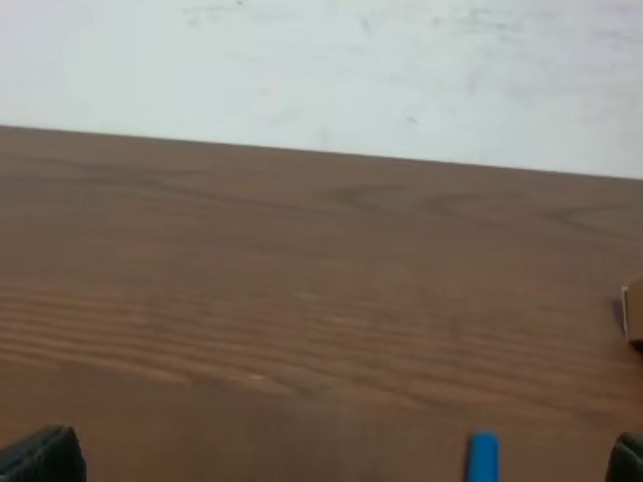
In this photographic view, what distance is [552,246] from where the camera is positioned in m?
0.460

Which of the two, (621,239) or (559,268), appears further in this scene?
(621,239)

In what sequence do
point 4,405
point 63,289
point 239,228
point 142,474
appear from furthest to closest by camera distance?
point 239,228 > point 63,289 > point 4,405 > point 142,474

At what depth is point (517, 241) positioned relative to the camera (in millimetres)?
467

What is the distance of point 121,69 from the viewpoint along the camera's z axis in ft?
1.940

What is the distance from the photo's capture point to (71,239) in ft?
1.480

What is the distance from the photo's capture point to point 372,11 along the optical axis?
0.526 m

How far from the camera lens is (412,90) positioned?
55.8 centimetres

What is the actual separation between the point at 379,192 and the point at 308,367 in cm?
24.2

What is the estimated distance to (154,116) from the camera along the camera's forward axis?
24.14 inches

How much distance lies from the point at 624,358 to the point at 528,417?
92mm

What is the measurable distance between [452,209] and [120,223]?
289 millimetres

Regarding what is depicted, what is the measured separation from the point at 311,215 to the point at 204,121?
0.193m

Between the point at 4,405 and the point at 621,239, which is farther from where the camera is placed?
the point at 621,239

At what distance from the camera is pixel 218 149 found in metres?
0.612

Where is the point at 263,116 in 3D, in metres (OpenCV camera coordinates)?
(-0.060, -0.130, 0.595)

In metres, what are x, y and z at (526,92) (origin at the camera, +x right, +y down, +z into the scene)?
(0.199, -0.144, 0.543)

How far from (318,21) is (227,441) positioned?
0.402 m

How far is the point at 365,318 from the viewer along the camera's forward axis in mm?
375

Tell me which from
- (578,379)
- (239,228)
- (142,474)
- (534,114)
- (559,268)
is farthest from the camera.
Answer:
(534,114)

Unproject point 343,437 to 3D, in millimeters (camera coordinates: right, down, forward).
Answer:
(11, 103, 290)

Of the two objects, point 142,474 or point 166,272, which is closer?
point 142,474

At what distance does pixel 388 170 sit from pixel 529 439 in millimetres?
340
